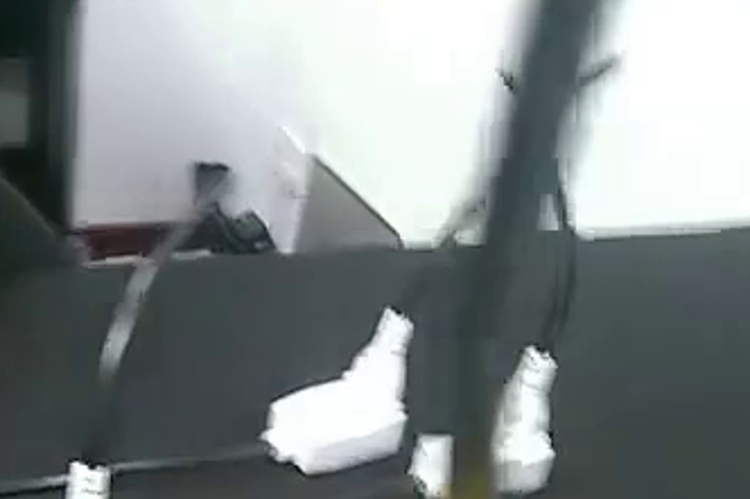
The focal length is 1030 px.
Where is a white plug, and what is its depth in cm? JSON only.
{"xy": [342, 423], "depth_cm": 40.3}
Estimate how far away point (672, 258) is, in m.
0.573
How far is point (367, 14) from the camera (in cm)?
113.9
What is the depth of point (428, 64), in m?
1.067
